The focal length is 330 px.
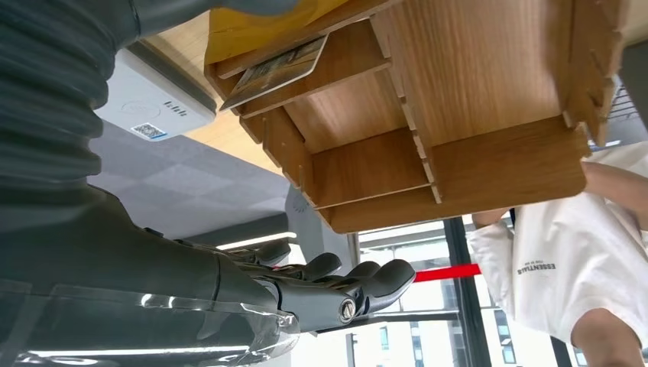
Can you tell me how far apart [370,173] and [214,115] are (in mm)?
162

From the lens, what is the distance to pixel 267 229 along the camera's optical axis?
3.789 metres

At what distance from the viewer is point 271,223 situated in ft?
12.340

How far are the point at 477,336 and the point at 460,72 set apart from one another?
343.7 centimetres

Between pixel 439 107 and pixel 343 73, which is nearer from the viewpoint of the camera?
pixel 343 73

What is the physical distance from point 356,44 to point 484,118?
124 millimetres

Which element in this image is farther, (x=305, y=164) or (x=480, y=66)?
(x=305, y=164)

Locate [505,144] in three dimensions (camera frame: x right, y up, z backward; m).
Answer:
(0.139, 0.033, -0.250)

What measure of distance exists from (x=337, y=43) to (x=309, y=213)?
1.259m

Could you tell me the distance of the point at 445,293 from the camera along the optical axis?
3527mm

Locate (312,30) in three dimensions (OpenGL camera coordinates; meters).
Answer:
(-0.006, 0.083, -0.172)

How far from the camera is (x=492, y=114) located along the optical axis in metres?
0.246

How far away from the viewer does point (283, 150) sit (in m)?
0.255

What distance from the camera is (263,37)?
18.7cm

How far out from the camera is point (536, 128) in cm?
24.3

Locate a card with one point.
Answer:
[276,69]

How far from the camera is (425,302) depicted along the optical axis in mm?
3649
